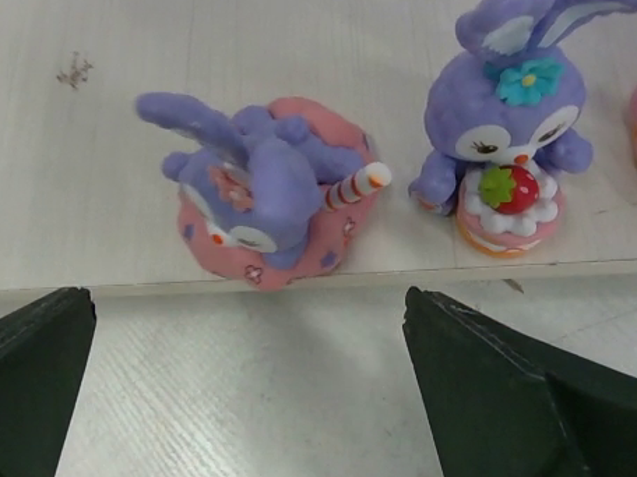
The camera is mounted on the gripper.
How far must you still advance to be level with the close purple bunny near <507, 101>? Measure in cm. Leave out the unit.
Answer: 1.5
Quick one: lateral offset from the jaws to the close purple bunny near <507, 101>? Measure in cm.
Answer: 6.0 right
